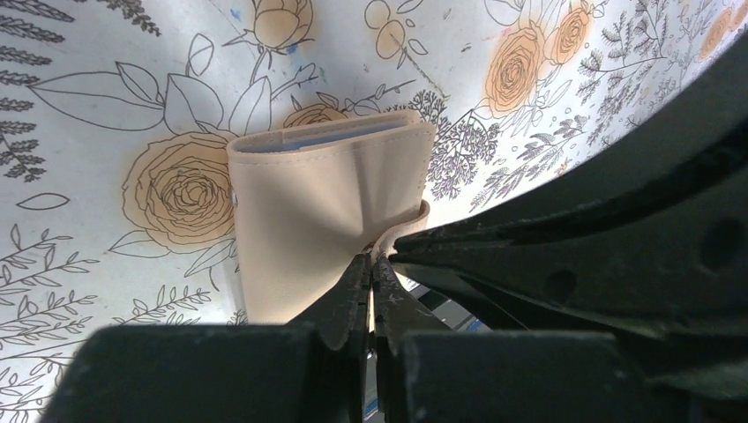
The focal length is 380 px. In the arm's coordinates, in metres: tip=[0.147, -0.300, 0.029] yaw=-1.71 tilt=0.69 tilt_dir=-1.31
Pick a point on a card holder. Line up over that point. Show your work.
Card holder: at (328, 178)
Going straight down, the gripper lands at: (341, 236)
Offset right in the picture ≈ -0.015 m
Offset up in the picture ≈ 0.042 m
Picture right, in the arm's axes = (cos(yaw), sin(yaw)) = (cos(-1.71), sin(-1.71)) = (-0.139, -0.990)
Picture up, in the arm's axes = (-sin(yaw), cos(yaw)) = (0.990, -0.139)
Move = offset right · picture right + offset up · picture up = -0.015 · (-0.139, -0.990) + 0.042 · (0.990, -0.139) = (0.044, 0.009) m
Target = tip + move = (0.147, -0.300) + (0.044, 0.009) = (0.191, -0.291) m
Length of the move = √(0.044² + 0.009²) = 0.045 m
Lined up to begin with (within 0.02 m)? 0.045 ≥ 0.02, so no
